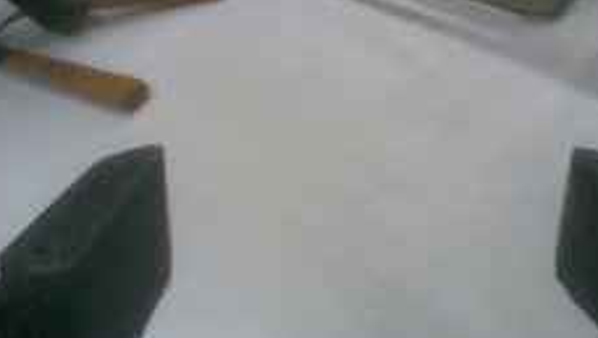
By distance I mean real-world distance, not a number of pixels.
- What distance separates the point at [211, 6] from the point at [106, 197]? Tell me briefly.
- Straight line: 25.0 cm.
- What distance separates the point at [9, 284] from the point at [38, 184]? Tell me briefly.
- Straight line: 20.0 cm.
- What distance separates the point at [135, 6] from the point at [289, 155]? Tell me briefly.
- Straight line: 16.4 cm.
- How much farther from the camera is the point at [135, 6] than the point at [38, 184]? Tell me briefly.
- 7.9 cm more distance.
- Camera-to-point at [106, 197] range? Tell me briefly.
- About 7.9 cm.
